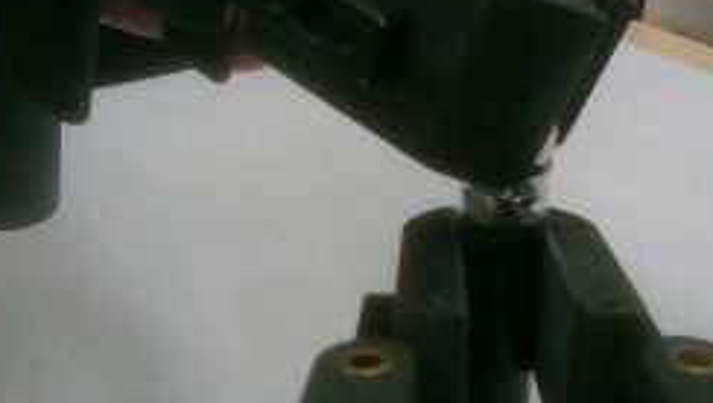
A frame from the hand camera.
### If I'm looking through this camera, how far away is the spot at pixel <346, 89>? Report lengths in m.
0.072 metres

### In terms of distance from the camera, by what margin does the spot at pixel <591, 147> exceed the spot at pixel <322, 51>? Report lengths in m.
0.296 metres

### Give me the range from the camera to the black handle at <492, 351>. Report lengths in m.
0.092 metres

### Can you see whether the spot at pixel <594, 97> or the spot at pixel <527, 278> is farther from the camera?
the spot at pixel <594, 97>

### How far into the scene is the spot at pixel <527, 249>, counting from the camera? Report lengths in m.
0.087 metres

### Range to the spot at pixel <626, 118>? Report lengths in m.
0.391 metres

### Distance, the black handle at <492, 351> to the spot at pixel <591, 147>? Report lengths in m.
0.304 metres

### Let me check the distance from the spot at pixel <322, 51> to the spot at pixel <527, 278>. Report lengths in m.
0.044 metres

